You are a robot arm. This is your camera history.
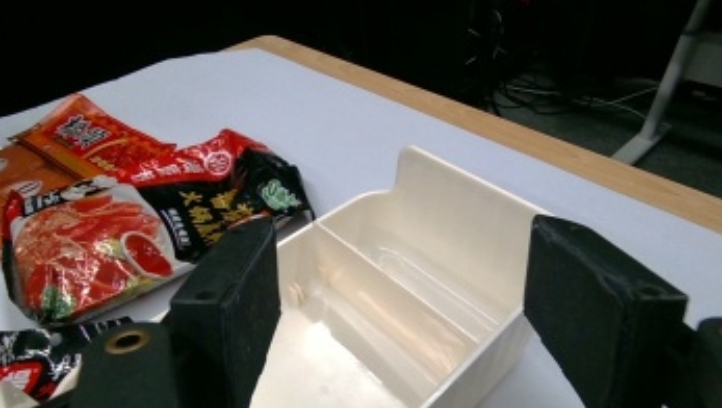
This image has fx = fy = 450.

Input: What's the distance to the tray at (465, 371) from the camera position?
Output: 167 mm
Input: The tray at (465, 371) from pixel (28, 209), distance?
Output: 338 mm
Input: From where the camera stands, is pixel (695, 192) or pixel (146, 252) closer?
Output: Pixel (146, 252)
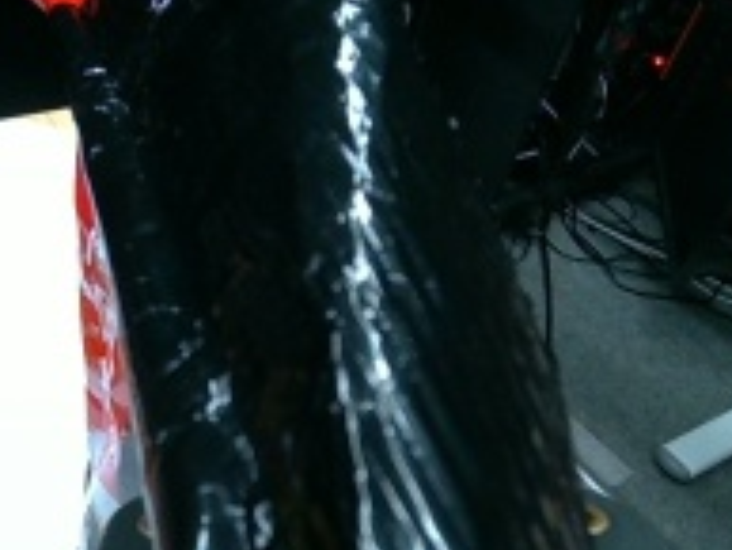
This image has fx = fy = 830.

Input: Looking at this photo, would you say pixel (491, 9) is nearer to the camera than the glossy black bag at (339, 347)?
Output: No
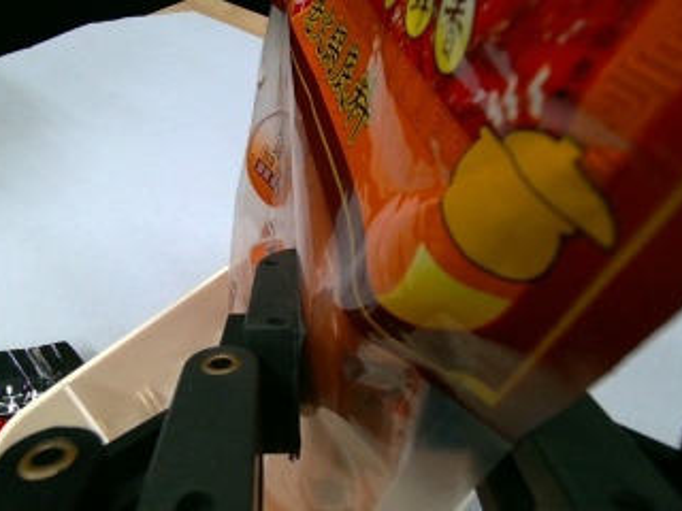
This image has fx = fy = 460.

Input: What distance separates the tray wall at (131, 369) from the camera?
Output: 203 mm
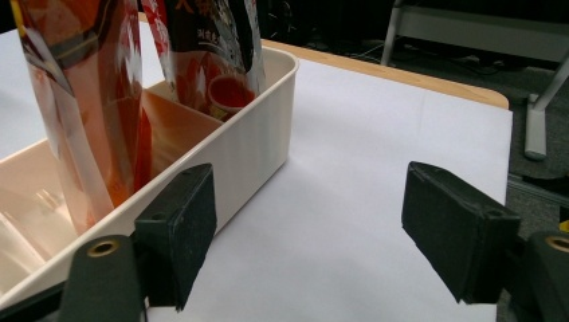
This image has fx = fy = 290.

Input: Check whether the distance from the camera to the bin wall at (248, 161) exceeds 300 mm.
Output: No
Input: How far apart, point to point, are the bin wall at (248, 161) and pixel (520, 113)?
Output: 1744 mm
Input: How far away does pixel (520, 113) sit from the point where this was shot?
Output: 1441 mm
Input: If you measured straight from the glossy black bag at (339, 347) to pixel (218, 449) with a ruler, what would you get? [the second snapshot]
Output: 13 mm
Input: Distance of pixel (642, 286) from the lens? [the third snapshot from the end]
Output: 1876 mm
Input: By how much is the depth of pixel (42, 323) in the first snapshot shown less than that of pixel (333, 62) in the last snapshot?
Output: 173 mm
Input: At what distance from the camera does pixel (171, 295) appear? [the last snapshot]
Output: 67 mm
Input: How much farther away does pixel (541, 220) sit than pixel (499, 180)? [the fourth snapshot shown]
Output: 770 mm
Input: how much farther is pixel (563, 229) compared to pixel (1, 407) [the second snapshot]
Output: 1557 mm
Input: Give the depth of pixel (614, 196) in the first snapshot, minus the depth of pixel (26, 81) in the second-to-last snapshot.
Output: -66 mm
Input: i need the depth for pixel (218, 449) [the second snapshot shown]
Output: 61 mm
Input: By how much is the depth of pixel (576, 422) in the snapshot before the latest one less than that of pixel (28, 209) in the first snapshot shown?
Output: 273 mm
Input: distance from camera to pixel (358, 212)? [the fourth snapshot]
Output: 226 mm
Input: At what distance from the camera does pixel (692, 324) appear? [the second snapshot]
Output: 1819 mm
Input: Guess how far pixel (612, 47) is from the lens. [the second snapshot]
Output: 1873 mm
